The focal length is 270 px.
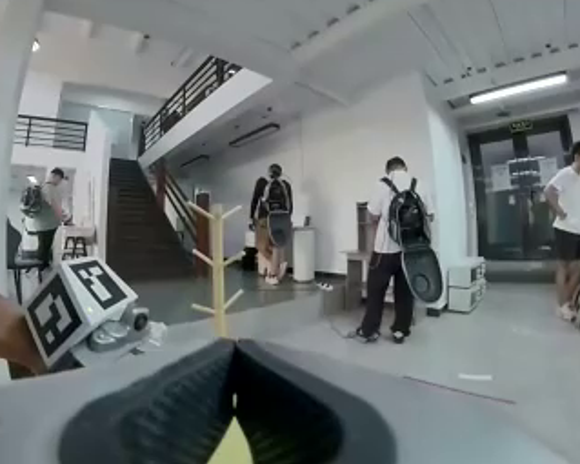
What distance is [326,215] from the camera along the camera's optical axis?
14.085ft

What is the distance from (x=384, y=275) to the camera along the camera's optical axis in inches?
99.35

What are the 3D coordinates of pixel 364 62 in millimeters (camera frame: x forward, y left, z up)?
(3162, -1027, 2129)

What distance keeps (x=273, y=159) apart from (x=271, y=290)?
2.535m

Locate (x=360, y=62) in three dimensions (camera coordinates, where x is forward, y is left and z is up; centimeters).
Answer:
(315.2, -97.6, 212.2)

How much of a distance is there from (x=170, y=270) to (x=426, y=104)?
4.487 meters

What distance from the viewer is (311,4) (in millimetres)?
2104

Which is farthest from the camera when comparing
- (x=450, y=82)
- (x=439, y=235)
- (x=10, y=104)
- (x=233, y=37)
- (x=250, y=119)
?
(x=250, y=119)

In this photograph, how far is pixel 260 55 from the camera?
2.523 metres

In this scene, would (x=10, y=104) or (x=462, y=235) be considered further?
(x=462, y=235)

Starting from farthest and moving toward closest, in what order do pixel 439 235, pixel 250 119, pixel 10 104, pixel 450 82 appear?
1. pixel 250 119
2. pixel 450 82
3. pixel 439 235
4. pixel 10 104

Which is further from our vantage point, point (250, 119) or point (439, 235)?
point (250, 119)

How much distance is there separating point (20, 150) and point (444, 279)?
25.897 feet

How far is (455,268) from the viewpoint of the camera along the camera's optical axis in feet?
10.791

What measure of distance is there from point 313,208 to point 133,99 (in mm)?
4756

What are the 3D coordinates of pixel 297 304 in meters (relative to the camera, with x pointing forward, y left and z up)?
(3.152, -0.093, -0.833)

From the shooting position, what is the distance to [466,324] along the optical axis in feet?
9.164

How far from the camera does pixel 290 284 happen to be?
3.918m

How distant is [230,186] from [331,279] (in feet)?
9.989

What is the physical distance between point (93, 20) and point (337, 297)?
403.9cm

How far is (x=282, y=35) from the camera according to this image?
2529 millimetres

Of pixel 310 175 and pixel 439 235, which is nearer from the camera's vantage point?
pixel 439 235

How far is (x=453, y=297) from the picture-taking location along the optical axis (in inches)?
129.86
